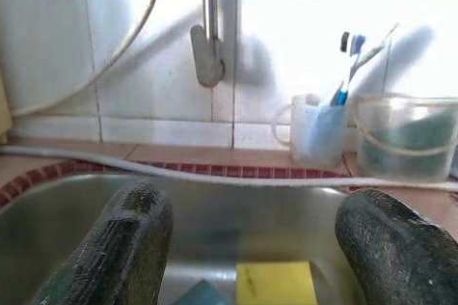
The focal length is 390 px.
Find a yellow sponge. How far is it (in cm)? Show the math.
Pixel: (272, 290)
Edge pixels: (236, 289), (313, 289)
Span in pixels = 313 − 236 = 77 px
Actual span ≈ 9.2 cm
Distance from the camera = focal length × actual span / span in pixels = 390 × 9.2 / 77 = 46.6 cm
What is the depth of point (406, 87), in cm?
48.7
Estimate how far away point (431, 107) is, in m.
0.388
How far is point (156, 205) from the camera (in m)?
0.091
